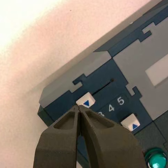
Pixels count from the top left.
Input: Please determine how far apart the grey display panel seen at (166,66) and the twin white slider knob seen at (130,124) are. I need it in meters. Round it.
Output: I'd say 0.08m.
Input: depth of the grey display panel seen at (166,66)
I need it in meters. Round it.
Output: I'd estimate 0.19m.
Input: Can you tell how far the top slider seen at (88,102) is from the camera (meters)? Round it.
Output: It's roughly 0.17m from the lens.
Input: Please report the distance between the lens and the twin white slider knob seen at (130,124). I need it in meters. Round it.
Output: Roughly 0.18m.
Input: What's the depth of the spot at (38,101) in this frame (meters)? Round it.
Output: Maybe 0.26m.
Input: Would you say the spot at (125,14) sits under 0.1m away from the camera?
Output: No.
Input: Length of the straight line joining the spot at (57,21) and the top slider seen at (88,102) (meters)? Round it.
Output: Around 0.15m, point to point.
